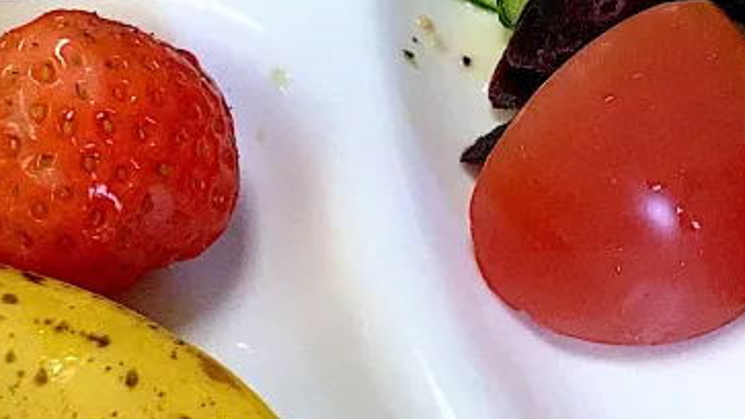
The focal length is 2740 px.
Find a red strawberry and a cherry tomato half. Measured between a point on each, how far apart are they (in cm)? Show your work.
Red strawberry: pixel (87, 153), depth ≈ 34.3 cm
Cherry tomato half: pixel (639, 183), depth ≈ 35.2 cm
Difference in the image plane ≈ 7.0 cm
Depth difference = 35.2 - 34.3 = 0.9 cm
Total distance = √(difference in the image plane² + depth difference²) = √(7.0² + 0.9²) = 7.1 cm
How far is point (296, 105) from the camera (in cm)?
37.4
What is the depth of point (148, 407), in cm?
32.1
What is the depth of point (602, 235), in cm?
35.2
